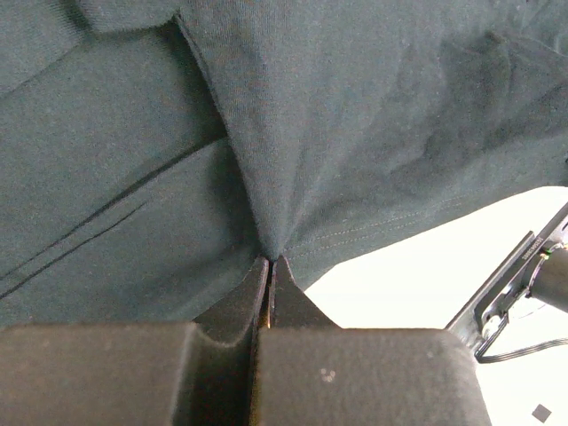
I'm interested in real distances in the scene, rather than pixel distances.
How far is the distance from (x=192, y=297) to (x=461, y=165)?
16.5cm

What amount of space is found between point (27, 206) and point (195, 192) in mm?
55

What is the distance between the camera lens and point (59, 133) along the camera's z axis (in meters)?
0.108

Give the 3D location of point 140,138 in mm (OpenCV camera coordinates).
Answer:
(-51, -28, 122)

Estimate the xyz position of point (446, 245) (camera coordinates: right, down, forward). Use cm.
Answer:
(12.5, 2.2, 26.9)

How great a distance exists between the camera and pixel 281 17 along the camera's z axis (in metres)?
0.126

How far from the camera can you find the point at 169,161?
13.0cm

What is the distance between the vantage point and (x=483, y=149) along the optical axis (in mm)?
206

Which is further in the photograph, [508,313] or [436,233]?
[508,313]

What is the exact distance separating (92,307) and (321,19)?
0.146 metres

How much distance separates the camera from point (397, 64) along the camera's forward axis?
6.85 inches

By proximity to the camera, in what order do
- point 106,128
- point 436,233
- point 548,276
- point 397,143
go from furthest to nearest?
point 548,276
point 436,233
point 397,143
point 106,128

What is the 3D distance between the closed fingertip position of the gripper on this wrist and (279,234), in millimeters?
12

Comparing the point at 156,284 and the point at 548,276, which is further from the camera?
the point at 548,276

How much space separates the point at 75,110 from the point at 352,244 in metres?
0.142

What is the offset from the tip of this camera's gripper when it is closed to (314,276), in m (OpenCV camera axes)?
(0.022, 0.014, 0.045)

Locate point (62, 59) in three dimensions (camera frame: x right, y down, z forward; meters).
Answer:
(-0.067, -0.047, 0.102)

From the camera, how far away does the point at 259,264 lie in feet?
0.422

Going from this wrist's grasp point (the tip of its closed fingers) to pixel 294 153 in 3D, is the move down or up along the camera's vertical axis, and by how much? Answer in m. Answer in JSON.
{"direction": "up", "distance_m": 0.046}

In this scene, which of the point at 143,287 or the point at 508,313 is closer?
the point at 143,287

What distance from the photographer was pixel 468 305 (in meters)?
0.333

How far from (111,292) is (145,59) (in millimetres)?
87

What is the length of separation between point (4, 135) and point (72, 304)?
0.208 ft

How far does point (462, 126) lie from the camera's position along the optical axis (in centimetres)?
20.2

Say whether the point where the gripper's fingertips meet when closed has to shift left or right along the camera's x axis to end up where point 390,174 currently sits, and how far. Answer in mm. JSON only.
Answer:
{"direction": "right", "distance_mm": 64}

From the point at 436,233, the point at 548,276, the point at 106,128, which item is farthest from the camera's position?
the point at 548,276

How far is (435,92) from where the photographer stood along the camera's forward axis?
19.2cm
